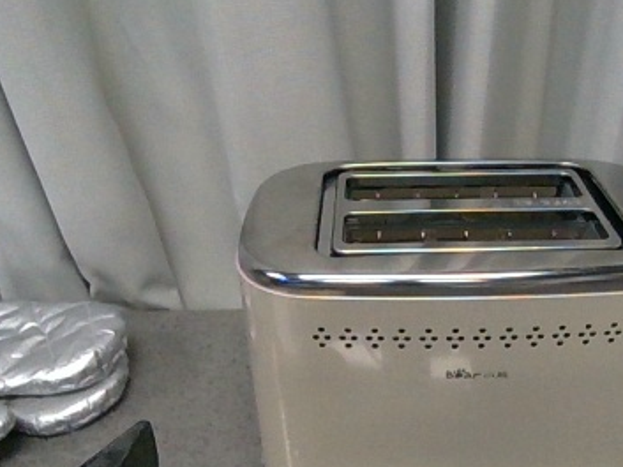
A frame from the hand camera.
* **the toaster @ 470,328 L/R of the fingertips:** Right
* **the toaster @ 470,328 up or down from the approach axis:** Down
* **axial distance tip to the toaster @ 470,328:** 21.4 cm
